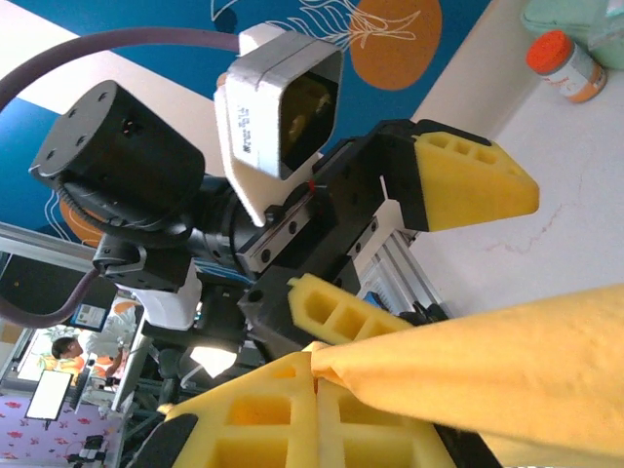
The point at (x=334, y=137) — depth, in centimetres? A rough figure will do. Around 68 cm.
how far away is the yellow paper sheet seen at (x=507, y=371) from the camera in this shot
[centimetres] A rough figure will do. Around 5 cm.
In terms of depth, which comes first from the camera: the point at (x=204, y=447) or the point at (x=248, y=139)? The point at (x=204, y=447).
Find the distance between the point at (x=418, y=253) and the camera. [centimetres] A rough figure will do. Around 75 cm.
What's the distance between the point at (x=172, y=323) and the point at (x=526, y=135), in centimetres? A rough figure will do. Around 61 cm.
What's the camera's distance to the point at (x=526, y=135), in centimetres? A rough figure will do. Around 62 cm.
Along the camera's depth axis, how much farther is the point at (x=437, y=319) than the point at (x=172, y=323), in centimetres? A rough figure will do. Around 21 cm.
